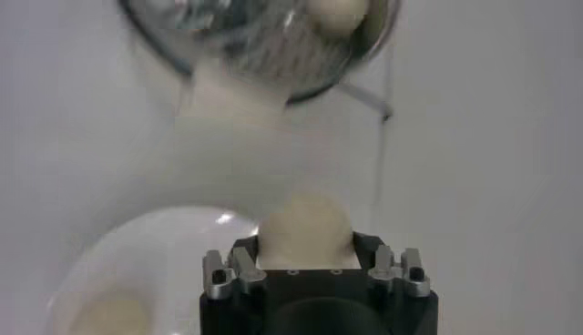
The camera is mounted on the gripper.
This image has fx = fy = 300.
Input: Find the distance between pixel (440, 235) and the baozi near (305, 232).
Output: 0.498 m
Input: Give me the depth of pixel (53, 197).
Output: 0.359 m
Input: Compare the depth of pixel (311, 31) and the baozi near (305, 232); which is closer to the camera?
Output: the baozi near (305, 232)
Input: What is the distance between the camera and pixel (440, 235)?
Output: 0.619 m
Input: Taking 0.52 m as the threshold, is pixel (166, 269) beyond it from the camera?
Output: no
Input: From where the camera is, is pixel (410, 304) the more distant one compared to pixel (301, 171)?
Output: no
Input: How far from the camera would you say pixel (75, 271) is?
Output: 0.355 m
